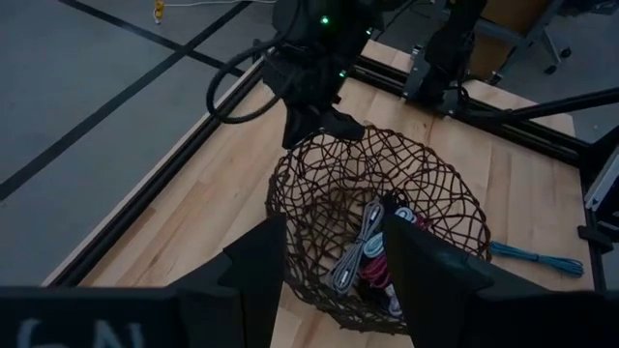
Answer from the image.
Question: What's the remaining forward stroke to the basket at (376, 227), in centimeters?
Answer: Approximately 34.2 centimeters.

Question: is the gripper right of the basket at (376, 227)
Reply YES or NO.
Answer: NO.

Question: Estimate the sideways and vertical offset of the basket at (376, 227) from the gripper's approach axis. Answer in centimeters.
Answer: Right: 9.1 centimeters, down: 19.0 centimeters.

